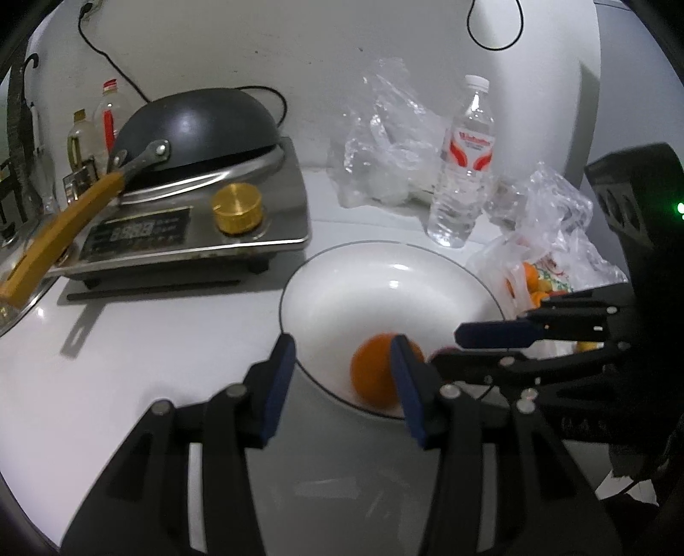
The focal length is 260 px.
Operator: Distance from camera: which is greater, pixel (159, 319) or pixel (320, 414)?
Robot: Pixel (159, 319)
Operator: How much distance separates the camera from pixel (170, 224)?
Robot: 185mm
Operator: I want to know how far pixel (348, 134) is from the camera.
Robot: 356mm
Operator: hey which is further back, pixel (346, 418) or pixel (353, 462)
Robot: Pixel (346, 418)
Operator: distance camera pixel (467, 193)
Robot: 278mm
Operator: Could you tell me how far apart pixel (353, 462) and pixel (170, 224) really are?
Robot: 224mm
